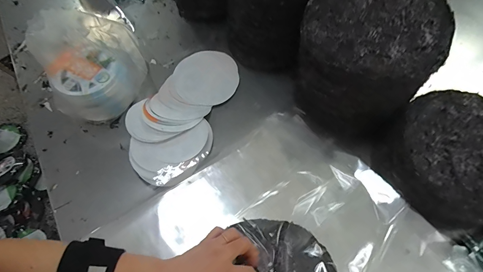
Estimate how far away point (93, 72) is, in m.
0.570
